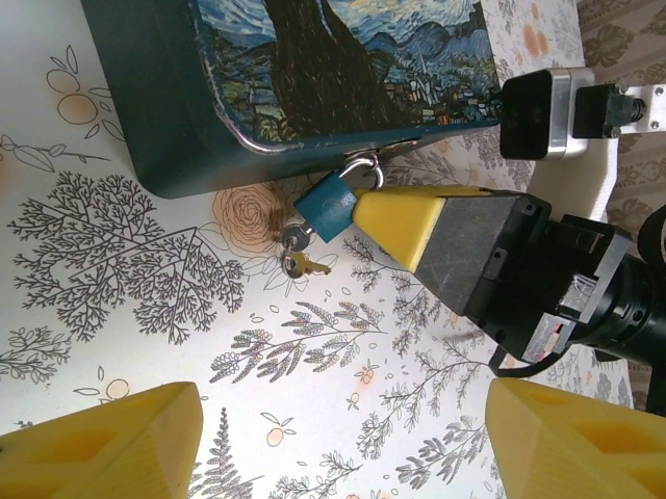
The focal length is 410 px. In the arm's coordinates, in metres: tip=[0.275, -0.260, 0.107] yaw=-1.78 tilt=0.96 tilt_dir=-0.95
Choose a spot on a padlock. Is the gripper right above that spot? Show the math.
Padlock: pixel (325, 207)
Spot straight below the gripper: (182, 371)
Error right in the picture: about 0.049 m
Error up in the picture: about 0.071 m
Picture right, in the arm's axes = (cos(yaw), sin(yaw)) = (cos(-1.78), sin(-1.78)) = (-0.208, -0.978)
Picture up, in the arm's axes = (-sin(yaw), cos(yaw)) = (0.978, -0.208)
Move = error right * picture right + error up * picture up = 0.049 * (-0.208, -0.978) + 0.071 * (0.978, -0.208) = (0.059, -0.063) m
Goal = tip + move = (0.275, -0.260) + (0.059, -0.063) = (0.334, -0.323) m
Length of the move = sqrt(0.059^2 + (-0.063)^2) = 0.086 m
Lined up (within 0.02 m)? 0.086 >= 0.02, so no
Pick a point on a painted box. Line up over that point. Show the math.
Painted box: pixel (236, 93)
Spot straight below the gripper: (182, 371)
Error right in the picture: about -0.023 m (as if seen from straight overhead; perspective puts the point's pixel right of the landing spot)
Error up in the picture: about 0.076 m
Picture right, in the arm's axes = (cos(yaw), sin(yaw)) = (cos(-1.78), sin(-1.78)) = (-0.208, -0.978)
Picture up, in the arm's axes = (-sin(yaw), cos(yaw)) = (0.978, -0.208)
Move = error right * picture right + error up * picture up = -0.023 * (-0.208, -0.978) + 0.076 * (0.978, -0.208) = (0.079, 0.007) m
Goal = tip + move = (0.275, -0.260) + (0.079, 0.007) = (0.354, -0.253) m
Length of the move = sqrt(0.079^2 + 0.007^2) = 0.079 m
Lined up before the move (within 0.02 m)? 0.079 >= 0.02, so no
